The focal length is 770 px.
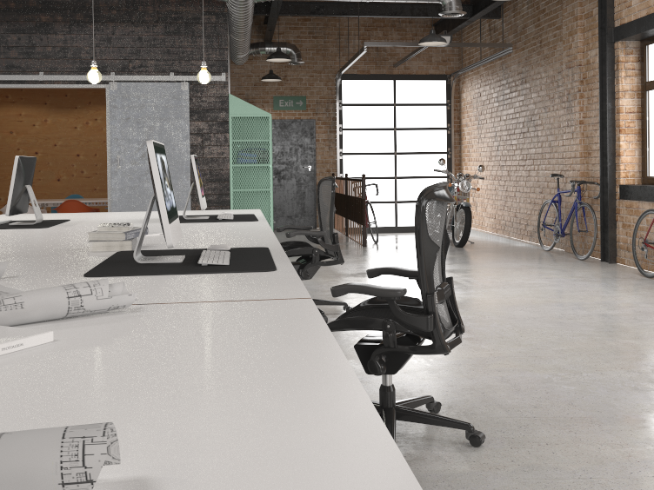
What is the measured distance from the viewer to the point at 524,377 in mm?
4214

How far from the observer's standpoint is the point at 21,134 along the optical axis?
14.1m

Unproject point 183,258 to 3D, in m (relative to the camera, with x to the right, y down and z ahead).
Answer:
(-0.58, 0.05, 3.17)

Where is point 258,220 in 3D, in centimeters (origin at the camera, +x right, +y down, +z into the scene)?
(-50, -19, 569)

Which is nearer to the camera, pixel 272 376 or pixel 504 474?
pixel 272 376

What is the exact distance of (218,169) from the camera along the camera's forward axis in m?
9.56

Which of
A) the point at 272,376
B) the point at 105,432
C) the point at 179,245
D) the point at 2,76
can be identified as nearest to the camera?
the point at 105,432

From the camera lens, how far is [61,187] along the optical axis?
46.7 feet

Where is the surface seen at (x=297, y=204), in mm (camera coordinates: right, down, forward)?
(-555, -777, 14711)

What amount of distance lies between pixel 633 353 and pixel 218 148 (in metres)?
6.08

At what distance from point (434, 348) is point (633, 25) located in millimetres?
6582

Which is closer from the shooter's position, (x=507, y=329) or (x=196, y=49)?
(x=507, y=329)

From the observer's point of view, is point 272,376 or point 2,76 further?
point 2,76

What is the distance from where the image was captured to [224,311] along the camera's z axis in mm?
2053

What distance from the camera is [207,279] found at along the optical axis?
266cm

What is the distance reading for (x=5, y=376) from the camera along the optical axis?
1.45 meters

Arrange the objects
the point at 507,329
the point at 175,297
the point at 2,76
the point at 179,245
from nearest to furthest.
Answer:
the point at 175,297
the point at 179,245
the point at 507,329
the point at 2,76

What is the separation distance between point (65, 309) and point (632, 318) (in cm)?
479

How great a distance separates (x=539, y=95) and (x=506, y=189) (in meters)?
1.99

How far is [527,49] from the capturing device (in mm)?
11306

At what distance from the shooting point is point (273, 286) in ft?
8.12

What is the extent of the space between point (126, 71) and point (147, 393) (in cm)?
860

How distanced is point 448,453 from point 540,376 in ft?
4.21
